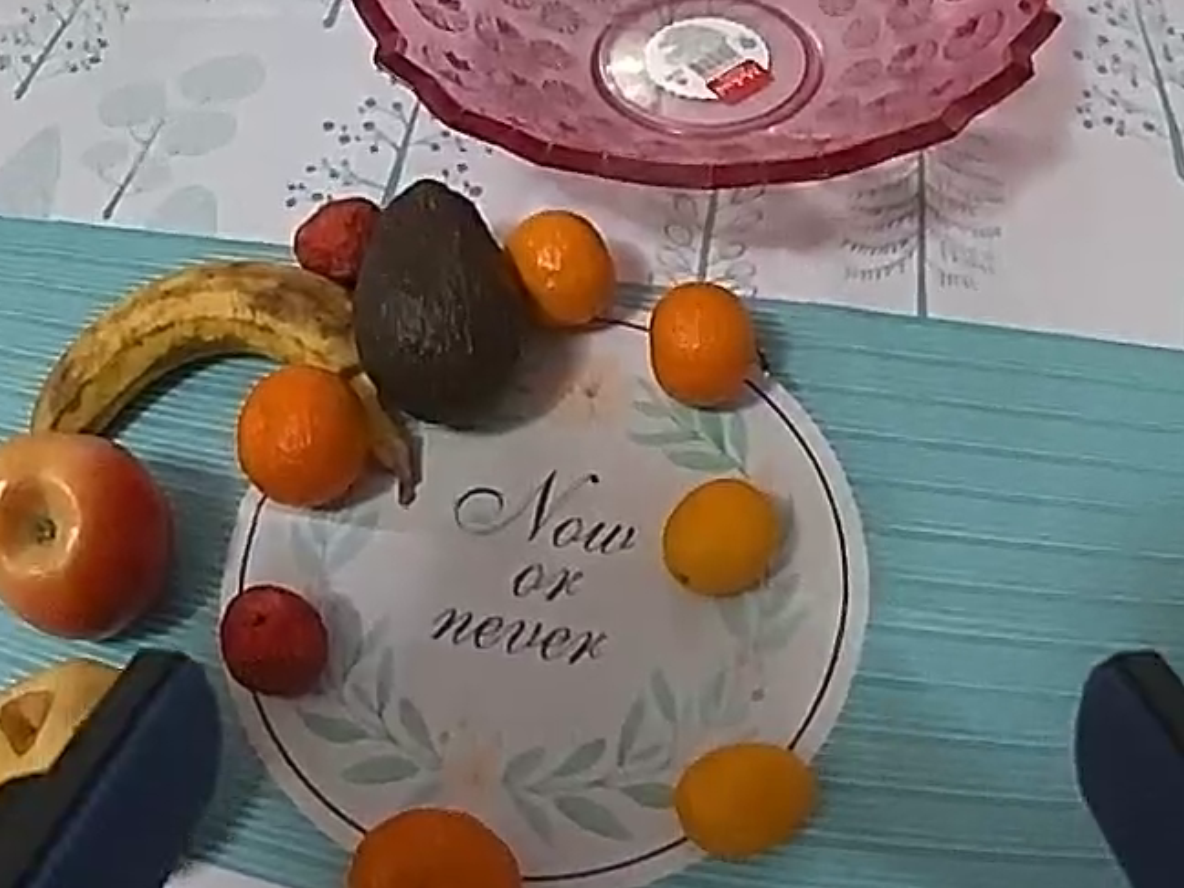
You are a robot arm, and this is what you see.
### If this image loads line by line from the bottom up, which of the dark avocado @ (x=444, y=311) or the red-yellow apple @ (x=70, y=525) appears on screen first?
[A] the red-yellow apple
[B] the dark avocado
A

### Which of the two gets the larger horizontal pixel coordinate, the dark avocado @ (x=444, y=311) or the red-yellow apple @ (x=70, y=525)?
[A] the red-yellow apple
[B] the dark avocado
B

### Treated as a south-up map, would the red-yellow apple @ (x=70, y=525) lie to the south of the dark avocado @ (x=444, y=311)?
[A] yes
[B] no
B

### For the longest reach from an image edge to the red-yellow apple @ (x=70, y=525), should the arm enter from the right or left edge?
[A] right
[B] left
A

